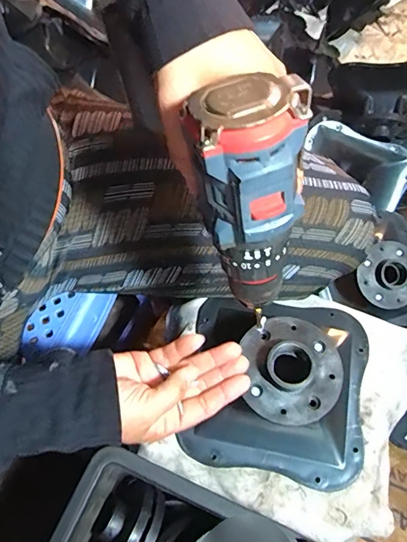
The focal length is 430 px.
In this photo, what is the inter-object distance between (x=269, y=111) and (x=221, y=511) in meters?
0.373

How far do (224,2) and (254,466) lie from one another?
0.387 m

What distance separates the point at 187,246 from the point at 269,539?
0.955 feet

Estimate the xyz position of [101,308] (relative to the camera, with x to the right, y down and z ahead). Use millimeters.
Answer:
(-123, 46, 520)

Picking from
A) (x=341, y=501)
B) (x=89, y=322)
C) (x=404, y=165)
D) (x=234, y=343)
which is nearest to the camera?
(x=234, y=343)

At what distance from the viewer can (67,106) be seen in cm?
43.8

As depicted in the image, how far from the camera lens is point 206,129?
0.662ft

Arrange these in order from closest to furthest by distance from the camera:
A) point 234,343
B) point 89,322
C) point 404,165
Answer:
point 234,343 → point 89,322 → point 404,165

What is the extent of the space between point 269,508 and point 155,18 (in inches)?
16.17

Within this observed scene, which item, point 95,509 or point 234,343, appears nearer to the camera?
point 234,343

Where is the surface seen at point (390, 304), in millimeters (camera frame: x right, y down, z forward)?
(268, 48, 619)

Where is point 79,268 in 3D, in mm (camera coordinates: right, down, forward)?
(-125, -2, 434)

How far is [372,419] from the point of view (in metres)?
0.446

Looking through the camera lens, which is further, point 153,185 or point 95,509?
point 95,509

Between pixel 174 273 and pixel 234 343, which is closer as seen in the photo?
pixel 234 343

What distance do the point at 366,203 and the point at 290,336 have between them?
0.151 m

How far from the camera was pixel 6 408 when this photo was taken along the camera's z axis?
0.296 metres

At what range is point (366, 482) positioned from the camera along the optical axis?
0.424 meters

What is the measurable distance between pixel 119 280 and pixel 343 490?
0.985ft

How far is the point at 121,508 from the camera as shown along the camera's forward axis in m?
0.453

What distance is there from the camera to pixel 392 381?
46.5 cm

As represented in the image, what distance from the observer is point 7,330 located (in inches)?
15.93

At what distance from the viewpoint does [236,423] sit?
43.3 cm
